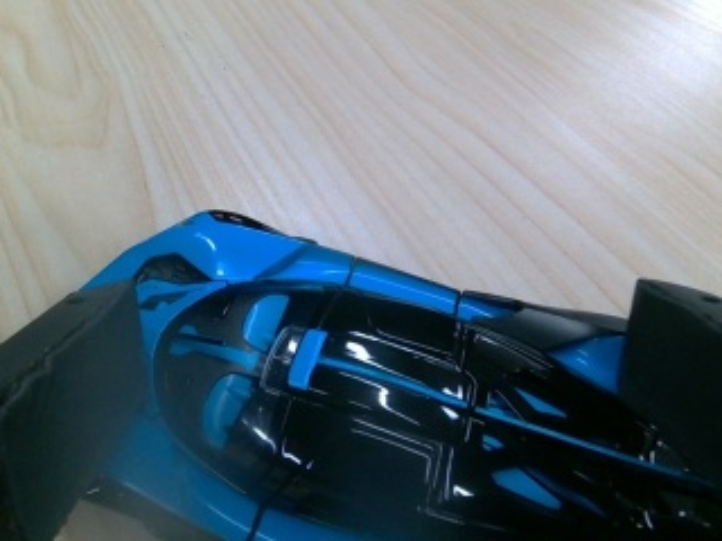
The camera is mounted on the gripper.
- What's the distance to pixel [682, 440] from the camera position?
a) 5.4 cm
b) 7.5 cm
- b) 7.5 cm
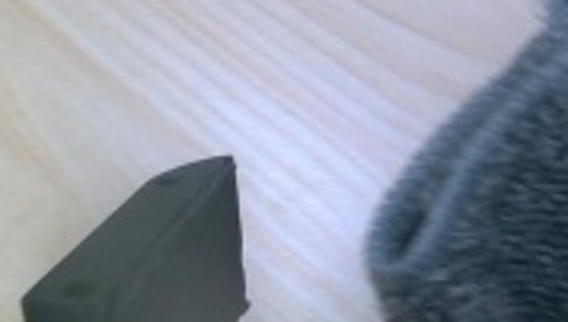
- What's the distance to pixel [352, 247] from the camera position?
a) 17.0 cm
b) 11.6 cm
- a) 17.0 cm
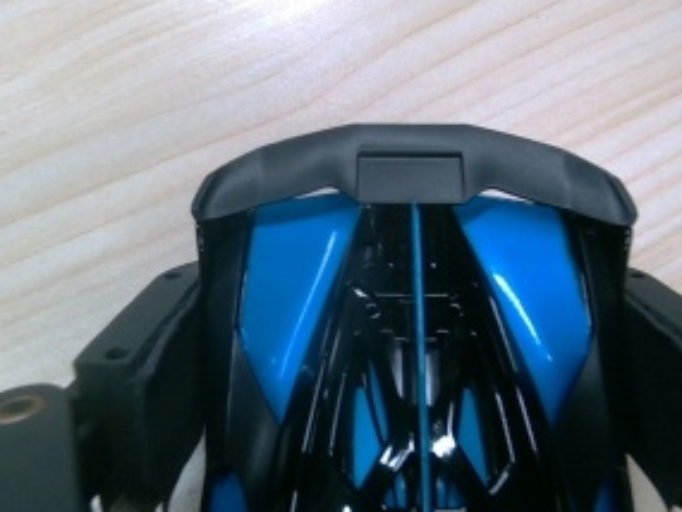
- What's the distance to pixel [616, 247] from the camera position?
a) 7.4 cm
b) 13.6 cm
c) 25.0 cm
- a) 7.4 cm
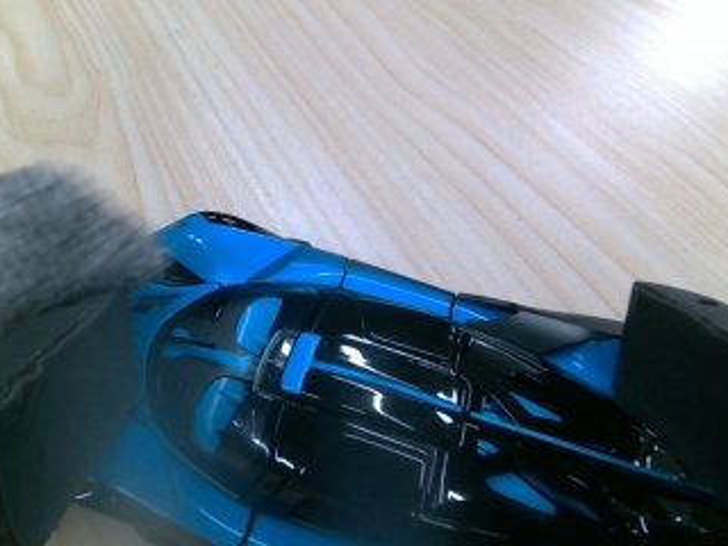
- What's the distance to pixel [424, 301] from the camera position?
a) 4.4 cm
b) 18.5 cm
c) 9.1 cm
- c) 9.1 cm
